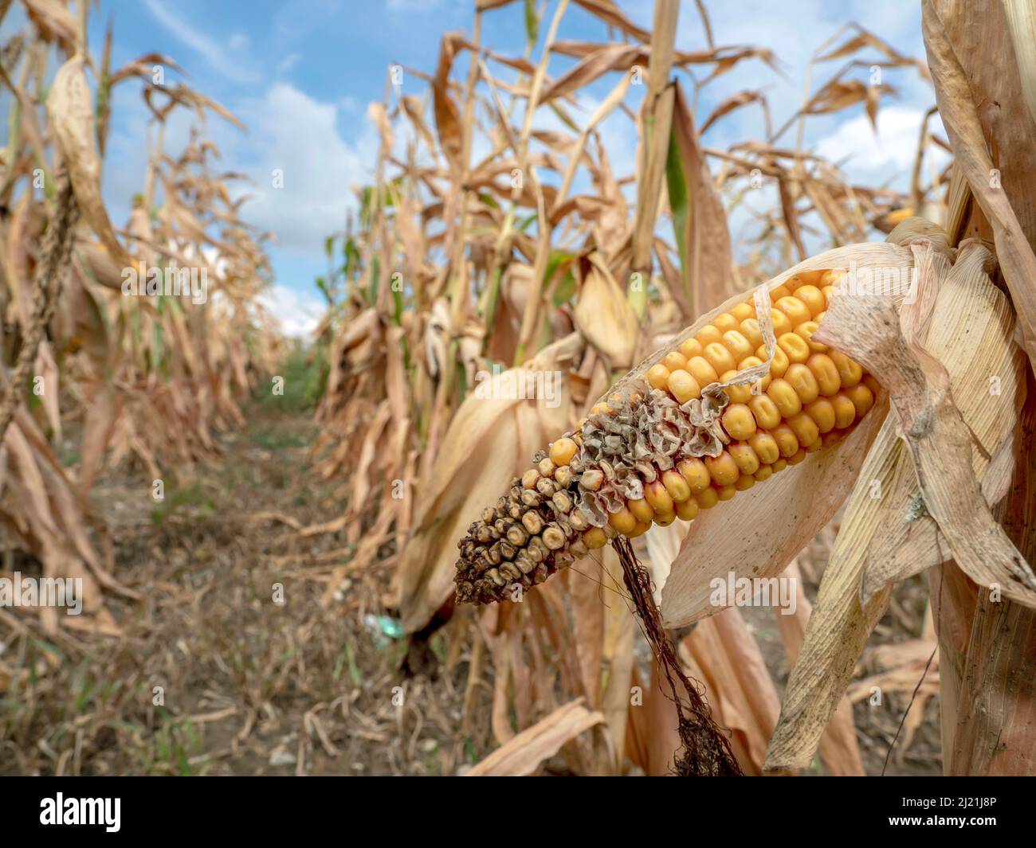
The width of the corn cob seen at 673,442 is 4.8cm.
